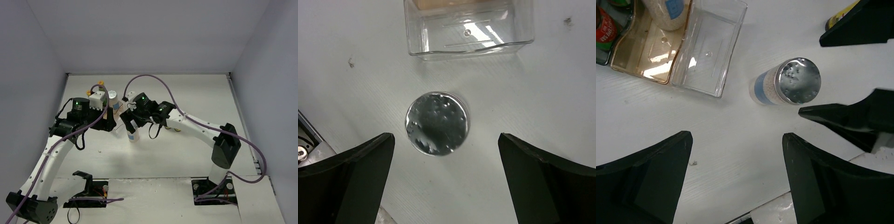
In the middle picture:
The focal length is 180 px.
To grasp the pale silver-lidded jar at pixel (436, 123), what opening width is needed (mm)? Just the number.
57
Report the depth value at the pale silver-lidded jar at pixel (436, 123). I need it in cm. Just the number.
16
